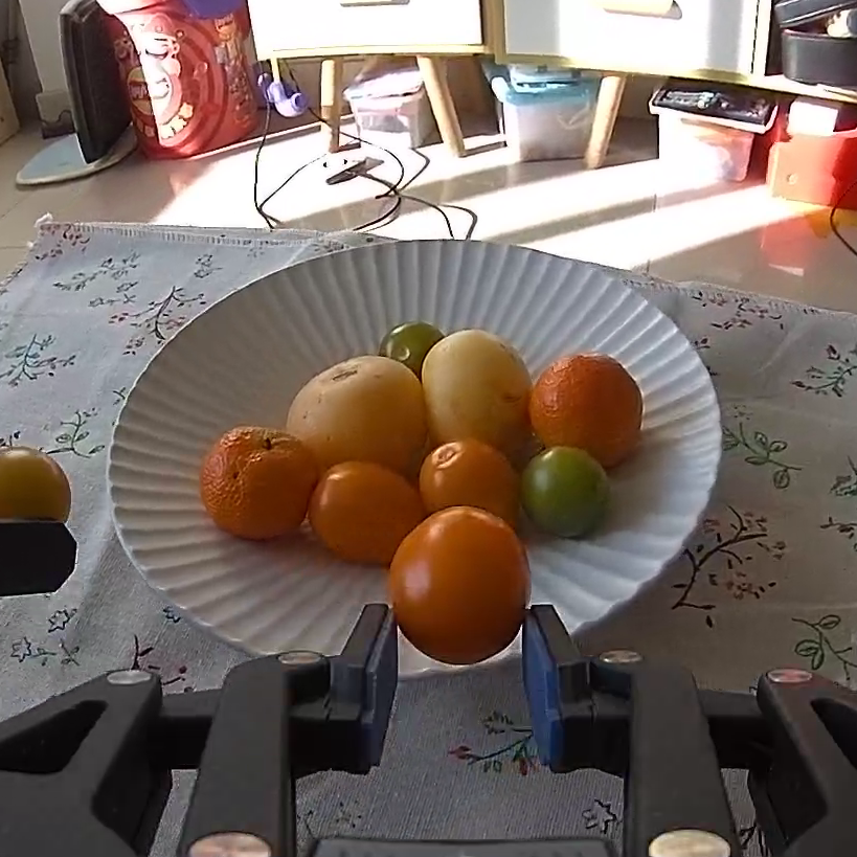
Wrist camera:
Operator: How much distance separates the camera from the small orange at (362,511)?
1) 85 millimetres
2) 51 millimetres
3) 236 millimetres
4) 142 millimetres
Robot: 3) 236 millimetres
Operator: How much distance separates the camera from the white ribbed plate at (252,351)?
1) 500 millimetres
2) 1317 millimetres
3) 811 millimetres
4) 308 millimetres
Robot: 4) 308 millimetres
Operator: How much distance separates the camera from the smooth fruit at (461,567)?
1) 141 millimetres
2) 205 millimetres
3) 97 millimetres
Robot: 1) 141 millimetres
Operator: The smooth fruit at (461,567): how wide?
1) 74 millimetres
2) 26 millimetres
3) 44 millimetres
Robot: 2) 26 millimetres
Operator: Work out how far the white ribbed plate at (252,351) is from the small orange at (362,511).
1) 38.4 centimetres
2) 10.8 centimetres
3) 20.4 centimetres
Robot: 2) 10.8 centimetres
